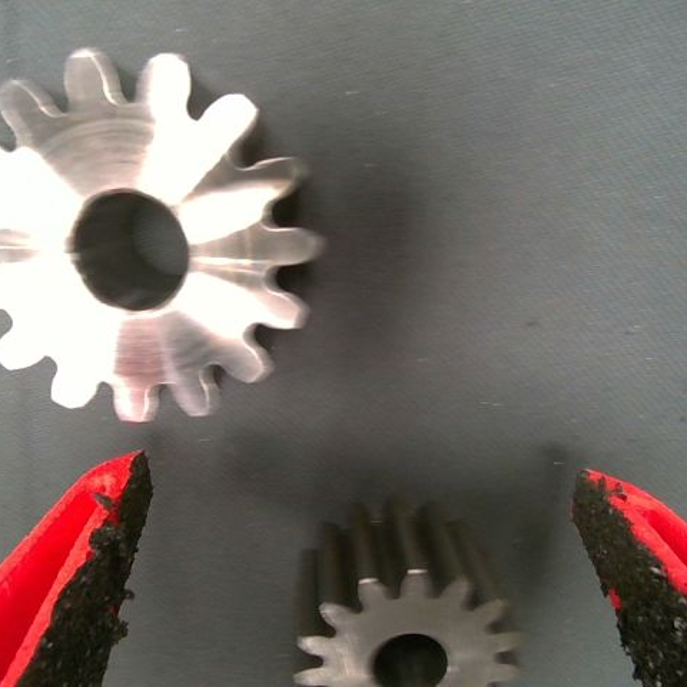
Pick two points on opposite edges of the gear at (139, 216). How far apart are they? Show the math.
True size ≈ 4.4 cm
Opposite edges: (42, 357), (223, 98)
Apparent size = √((223 - 42)² + (357 - 98)²) = 316 px
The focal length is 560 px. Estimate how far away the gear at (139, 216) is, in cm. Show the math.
Depth = focal length · true size / apparent size = 560 · 4.4 / 316 = 7.8 cm
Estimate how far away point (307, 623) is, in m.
0.104
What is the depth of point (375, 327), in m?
0.111
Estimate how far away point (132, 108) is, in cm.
7.2
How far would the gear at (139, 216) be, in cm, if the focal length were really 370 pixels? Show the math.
Depth = focal length · true size / apparent size = 370 · 4.4 / 316 = 5.2 cm
